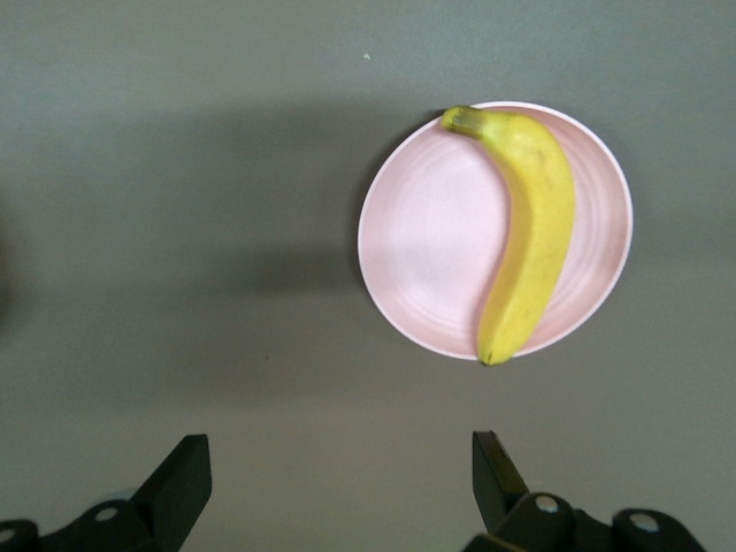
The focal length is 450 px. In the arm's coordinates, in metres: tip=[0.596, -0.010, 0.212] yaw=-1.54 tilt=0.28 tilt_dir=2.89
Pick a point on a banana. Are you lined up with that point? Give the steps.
Banana: at (524, 150)
Spot straight below the gripper: (373, 260)
Offset right in the image ≈ 0.100 m
Offset up in the image ≈ 0.086 m
Image right, in the arm's axes = (cos(yaw), sin(yaw)) = (cos(-1.54), sin(-1.54)) = (0.031, -1.000)
Image up, in the arm's axes = (-sin(yaw), cos(yaw)) = (1.000, 0.031)
Move = offset right × image right + offset up × image up = 0.100 × (0.031, -1.000) + 0.086 × (1.000, 0.031) = (0.089, -0.097) m
Target = tip + move = (0.596, -0.010) + (0.089, -0.097) = (0.685, -0.107) m
Length of the move = √(0.089² + (-0.097)²) = 0.132 m
Lined up (within 0.02 m)? 0.132 ≥ 0.02, so no
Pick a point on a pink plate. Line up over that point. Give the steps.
Pink plate: at (435, 207)
Spot straight below the gripper: (373, 260)
Offset right in the image ≈ 0.046 m
Offset up in the image ≈ 0.041 m
Image right, in the arm's axes = (cos(yaw), sin(yaw)) = (cos(-1.54), sin(-1.54)) = (0.031, -1.000)
Image up, in the arm's axes = (-sin(yaw), cos(yaw)) = (1.000, 0.031)
Move = offset right × image right + offset up × image up = 0.046 × (0.031, -1.000) + 0.041 × (1.000, 0.031) = (0.042, -0.045) m
Target = tip + move = (0.596, -0.010) + (0.042, -0.045) = (0.638, -0.055) m
Length of the move = √(0.042² + (-0.045)²) = 0.062 m
Lined up already (within 0.02 m)? 0.062 ≥ 0.02, so no
